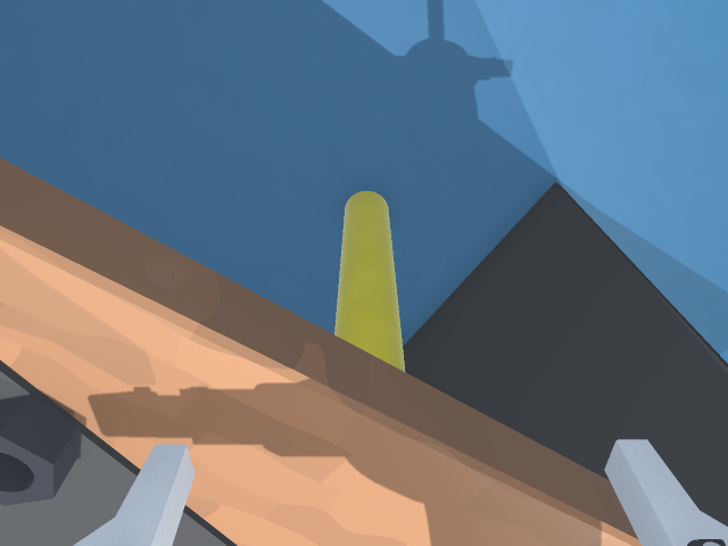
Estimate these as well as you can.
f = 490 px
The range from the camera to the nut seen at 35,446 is 125 mm.
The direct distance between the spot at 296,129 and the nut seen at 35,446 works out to 866 mm.
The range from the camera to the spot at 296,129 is 931 mm.
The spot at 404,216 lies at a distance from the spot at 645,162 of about 479 mm.
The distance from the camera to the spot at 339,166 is 969 mm.
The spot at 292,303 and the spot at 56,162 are 549 mm apart.
